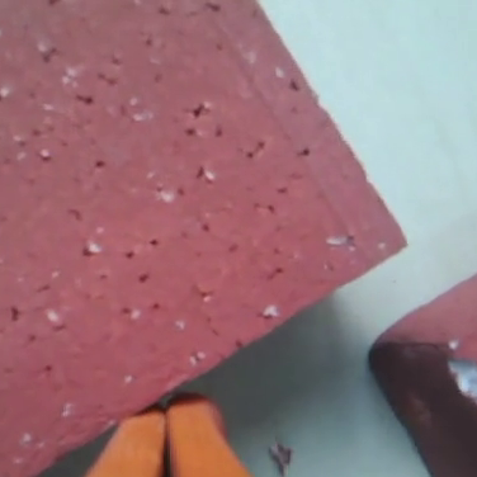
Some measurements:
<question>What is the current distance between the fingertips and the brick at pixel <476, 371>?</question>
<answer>58 millimetres in a straight line.</answer>
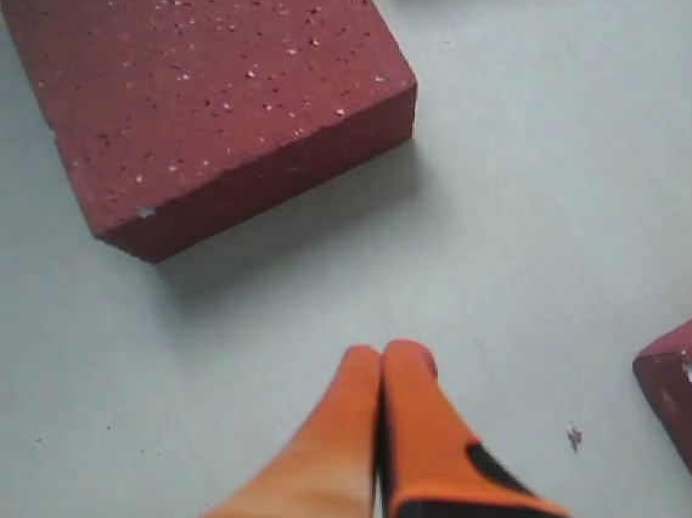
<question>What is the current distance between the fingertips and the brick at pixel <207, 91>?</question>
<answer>126 millimetres in a straight line.</answer>
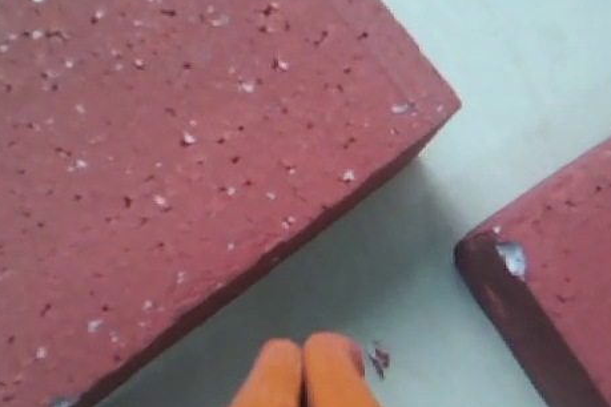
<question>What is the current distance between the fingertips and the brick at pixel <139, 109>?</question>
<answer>66 millimetres in a straight line.</answer>
